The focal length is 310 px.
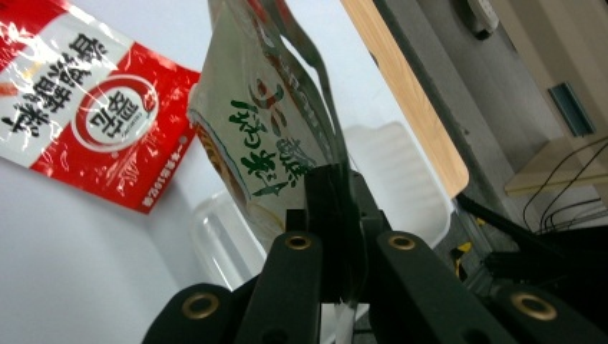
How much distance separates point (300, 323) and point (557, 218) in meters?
1.839

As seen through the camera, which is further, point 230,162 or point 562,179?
point 562,179

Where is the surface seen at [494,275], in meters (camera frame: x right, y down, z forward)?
(0.782, 0.428, 1.268)

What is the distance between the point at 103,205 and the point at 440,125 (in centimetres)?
47.8

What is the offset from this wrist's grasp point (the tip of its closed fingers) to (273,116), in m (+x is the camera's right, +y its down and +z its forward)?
(-0.020, -0.027, 0.005)

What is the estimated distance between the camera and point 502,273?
1232 millimetres

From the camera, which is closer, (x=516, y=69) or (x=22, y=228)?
(x=22, y=228)

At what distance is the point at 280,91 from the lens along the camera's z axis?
10.2cm

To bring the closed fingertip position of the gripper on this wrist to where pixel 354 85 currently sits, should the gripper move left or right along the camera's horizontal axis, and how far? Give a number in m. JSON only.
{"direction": "right", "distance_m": 0.062}

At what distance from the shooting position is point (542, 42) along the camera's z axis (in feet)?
3.691

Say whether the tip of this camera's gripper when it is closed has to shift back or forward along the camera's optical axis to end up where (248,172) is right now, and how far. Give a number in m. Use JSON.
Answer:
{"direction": "forward", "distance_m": 0.052}

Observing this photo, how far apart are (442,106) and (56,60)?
144.9cm

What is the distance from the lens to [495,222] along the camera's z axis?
4.003 feet

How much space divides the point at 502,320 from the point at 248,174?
0.131 metres

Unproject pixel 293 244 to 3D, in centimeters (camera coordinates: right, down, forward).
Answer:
(-0.2, 1.7, 7.2)

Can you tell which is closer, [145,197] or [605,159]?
[145,197]

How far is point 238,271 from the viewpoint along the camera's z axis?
0.306 metres

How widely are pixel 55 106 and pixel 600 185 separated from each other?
1.618m

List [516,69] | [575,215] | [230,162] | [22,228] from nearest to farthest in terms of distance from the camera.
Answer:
[230,162], [22,228], [575,215], [516,69]

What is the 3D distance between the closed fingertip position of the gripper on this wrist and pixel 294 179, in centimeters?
2.0

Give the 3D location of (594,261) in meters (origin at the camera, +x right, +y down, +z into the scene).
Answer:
(0.897, 0.278, 0.955)

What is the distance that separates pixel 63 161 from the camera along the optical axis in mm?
261

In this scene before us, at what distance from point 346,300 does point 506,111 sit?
1.904 meters

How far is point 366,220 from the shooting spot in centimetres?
8.1

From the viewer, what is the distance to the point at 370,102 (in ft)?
1.416

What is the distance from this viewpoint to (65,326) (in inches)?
9.58

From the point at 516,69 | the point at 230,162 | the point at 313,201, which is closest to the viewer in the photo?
the point at 313,201
